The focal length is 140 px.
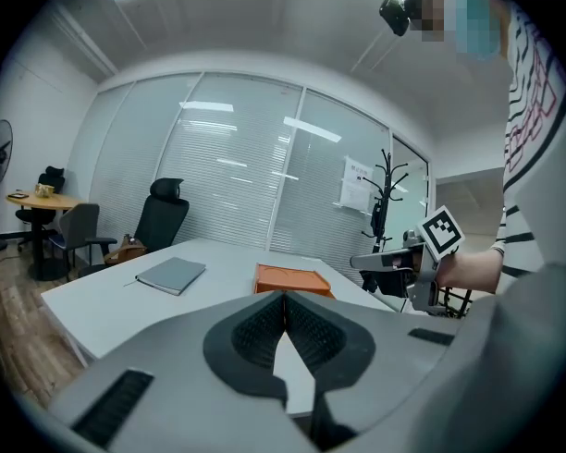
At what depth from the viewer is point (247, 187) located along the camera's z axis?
106.0 centimetres

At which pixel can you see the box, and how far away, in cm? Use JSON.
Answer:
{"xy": [293, 279], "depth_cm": 46.1}

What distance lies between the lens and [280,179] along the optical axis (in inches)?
43.05

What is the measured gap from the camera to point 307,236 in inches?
45.76

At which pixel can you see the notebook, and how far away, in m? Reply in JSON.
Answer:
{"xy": [171, 274], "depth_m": 0.373}

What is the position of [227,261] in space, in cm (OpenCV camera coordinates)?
(-28.3, 17.7, 67.2)

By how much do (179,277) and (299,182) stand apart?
3.373ft

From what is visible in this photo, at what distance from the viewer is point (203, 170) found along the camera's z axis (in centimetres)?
99.8

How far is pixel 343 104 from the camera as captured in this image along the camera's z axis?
3.708ft

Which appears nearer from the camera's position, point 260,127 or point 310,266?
point 310,266

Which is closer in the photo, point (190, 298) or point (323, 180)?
point (190, 298)

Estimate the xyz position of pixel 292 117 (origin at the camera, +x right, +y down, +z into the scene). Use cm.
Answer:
(8.7, -99.1, 107.4)

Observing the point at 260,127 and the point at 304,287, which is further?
the point at 260,127

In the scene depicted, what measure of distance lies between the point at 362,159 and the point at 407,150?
3.194 ft

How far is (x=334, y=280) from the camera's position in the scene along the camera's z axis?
709 mm

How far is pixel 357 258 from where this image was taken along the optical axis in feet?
0.781

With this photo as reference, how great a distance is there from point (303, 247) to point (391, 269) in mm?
977

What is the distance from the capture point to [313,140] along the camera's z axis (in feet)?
3.668

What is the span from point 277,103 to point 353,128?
0.806 m
